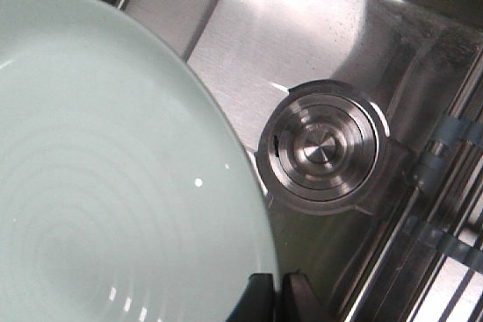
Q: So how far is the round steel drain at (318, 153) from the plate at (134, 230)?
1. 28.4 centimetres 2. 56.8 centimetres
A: 1
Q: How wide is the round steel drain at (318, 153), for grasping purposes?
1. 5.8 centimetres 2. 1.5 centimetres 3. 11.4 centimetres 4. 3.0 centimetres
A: 3
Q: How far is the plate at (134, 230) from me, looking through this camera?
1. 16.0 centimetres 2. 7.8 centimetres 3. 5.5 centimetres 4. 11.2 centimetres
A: 1
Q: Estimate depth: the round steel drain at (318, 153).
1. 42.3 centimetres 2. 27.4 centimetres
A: 1
